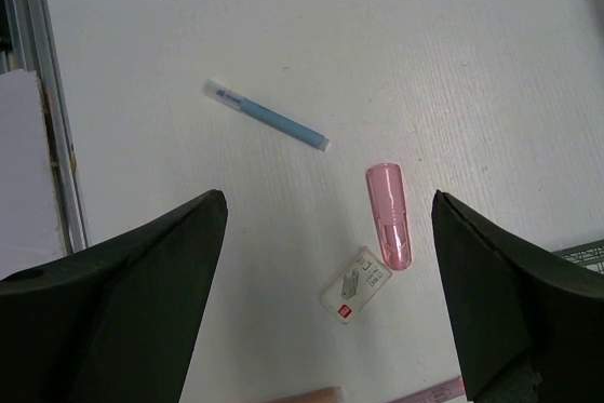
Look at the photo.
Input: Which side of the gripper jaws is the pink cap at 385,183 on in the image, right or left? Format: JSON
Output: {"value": "right"}
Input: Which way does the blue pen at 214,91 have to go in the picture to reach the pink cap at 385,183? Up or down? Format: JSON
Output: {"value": "down"}
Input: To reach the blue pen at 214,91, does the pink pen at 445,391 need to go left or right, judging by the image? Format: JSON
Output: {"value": "left"}
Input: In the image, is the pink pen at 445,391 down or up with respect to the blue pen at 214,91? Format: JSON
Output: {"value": "down"}
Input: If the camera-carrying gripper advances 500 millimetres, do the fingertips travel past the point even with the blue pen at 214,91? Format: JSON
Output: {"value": true}
